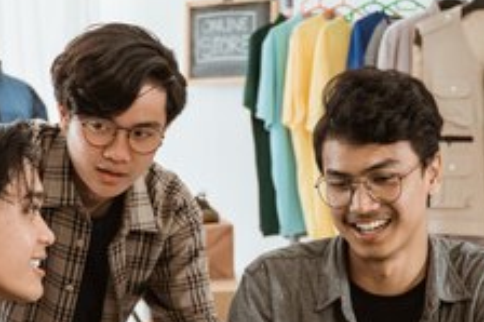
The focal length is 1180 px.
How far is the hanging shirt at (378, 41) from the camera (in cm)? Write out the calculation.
Edge pixels: (386, 15), (367, 67)
Actual size ~ 19.0 cm
Apparent size = sqrt((386 - 367)**2 + (67 - 15)**2) = 55 px
Distance = focal length * actual size / apparent size = 1180 * 19.0 / 55 = 407.6 cm
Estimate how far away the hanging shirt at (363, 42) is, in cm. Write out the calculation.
Edge pixels: (375, 10), (348, 69)
Actual size ~ 22.8 cm
Apparent size = sqrt((375 - 348)**2 + (69 - 10)**2) = 65 px
Distance = focal length * actual size / apparent size = 1180 * 22.8 / 65 = 413.9 cm
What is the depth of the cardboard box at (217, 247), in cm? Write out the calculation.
Edge pixels: (219, 220), (225, 281)
Actual size ~ 20.6 cm
Apparent size = sqrt((225 - 219)**2 + (281 - 220)**2) = 61 px
Distance = focal length * actual size / apparent size = 1180 * 20.6 / 61 = 398.5 cm
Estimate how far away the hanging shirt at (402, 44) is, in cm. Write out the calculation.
Edge pixels: (434, 7), (407, 73)
Actual size ~ 24.0 cm
Apparent size = sqrt((434 - 407)**2 + (73 - 7)**2) = 71 px
Distance = focal length * actual size / apparent size = 1180 * 24.0 / 71 = 398.9 cm
